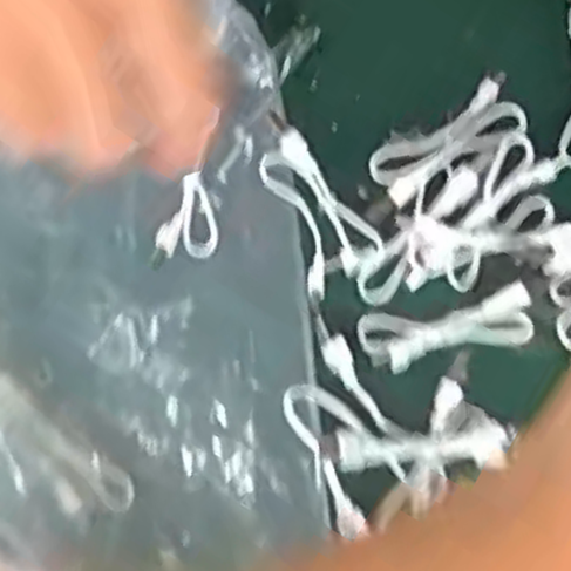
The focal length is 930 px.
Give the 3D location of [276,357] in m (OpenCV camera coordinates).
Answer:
(-0.004, 0.028, 0.366)

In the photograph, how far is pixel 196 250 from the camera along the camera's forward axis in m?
0.374

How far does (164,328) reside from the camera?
37.2 cm

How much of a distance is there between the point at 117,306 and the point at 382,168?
119mm

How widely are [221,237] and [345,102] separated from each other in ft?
0.257

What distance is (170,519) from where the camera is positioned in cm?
35.9

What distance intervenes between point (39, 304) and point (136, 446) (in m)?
0.070

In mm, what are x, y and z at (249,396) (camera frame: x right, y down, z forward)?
(-14, 43, 362)

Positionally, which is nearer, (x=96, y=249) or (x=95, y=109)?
(x=95, y=109)

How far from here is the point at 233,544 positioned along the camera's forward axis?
35.3 centimetres

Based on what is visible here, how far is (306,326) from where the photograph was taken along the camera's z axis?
1.202ft

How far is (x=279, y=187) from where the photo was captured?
371 millimetres

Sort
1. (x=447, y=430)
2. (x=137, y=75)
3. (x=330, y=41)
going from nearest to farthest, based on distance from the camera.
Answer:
(x=137, y=75) → (x=447, y=430) → (x=330, y=41)

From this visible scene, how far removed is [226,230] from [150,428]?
83mm

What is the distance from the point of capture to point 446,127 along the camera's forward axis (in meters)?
0.372

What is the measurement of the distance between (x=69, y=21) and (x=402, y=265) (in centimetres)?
17.7

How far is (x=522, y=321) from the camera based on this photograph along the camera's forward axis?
1.149 ft

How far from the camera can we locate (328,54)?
0.390m

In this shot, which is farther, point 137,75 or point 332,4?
point 332,4

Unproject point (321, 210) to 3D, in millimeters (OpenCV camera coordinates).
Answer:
(14, -30, 369)

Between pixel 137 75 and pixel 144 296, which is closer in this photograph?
pixel 137 75

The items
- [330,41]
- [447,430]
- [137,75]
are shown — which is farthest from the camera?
[330,41]
